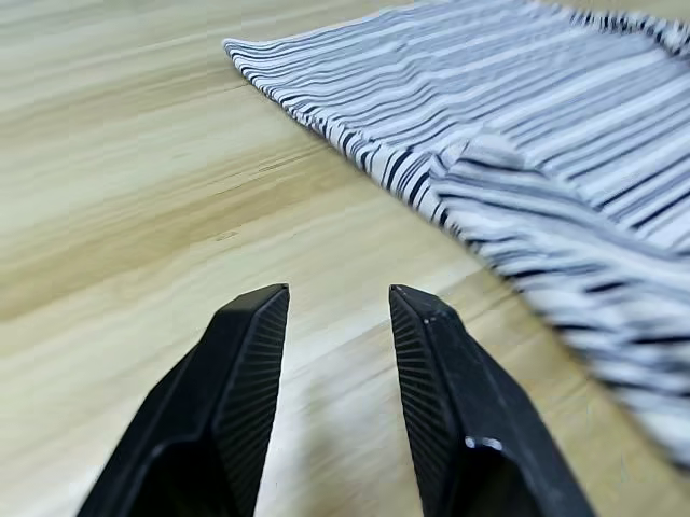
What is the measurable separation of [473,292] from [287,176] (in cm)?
12.4

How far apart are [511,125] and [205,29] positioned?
0.31 meters

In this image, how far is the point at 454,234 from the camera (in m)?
0.16

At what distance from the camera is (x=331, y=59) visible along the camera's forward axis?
28.1 centimetres

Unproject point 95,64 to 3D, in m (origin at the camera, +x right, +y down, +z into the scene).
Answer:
(-0.224, -0.189, 0.287)

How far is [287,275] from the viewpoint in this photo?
0.15 meters

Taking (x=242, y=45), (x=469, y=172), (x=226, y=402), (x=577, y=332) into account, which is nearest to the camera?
(x=226, y=402)

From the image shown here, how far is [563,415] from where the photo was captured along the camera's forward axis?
11.4 cm

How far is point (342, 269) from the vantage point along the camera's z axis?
0.15 metres

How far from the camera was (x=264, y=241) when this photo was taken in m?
0.17

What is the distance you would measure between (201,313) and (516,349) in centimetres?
13.1

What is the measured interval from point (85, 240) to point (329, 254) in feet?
0.41

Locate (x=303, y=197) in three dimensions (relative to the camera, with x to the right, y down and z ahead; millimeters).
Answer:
(-25, -45, 183)

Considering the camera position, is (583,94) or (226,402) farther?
(583,94)

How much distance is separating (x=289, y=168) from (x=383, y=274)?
0.307 feet

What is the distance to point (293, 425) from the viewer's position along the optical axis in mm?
114

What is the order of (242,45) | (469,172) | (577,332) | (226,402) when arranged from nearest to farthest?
1. (226,402)
2. (577,332)
3. (469,172)
4. (242,45)

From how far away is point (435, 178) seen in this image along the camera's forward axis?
181 mm

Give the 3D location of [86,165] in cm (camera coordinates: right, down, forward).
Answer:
(-16.2, -7.0, 20.3)

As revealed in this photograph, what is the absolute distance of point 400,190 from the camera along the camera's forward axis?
0.18 meters

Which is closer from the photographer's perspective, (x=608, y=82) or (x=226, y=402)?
(x=226, y=402)

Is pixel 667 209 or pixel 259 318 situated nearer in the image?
pixel 259 318

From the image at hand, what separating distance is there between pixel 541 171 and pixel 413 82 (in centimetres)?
13.3
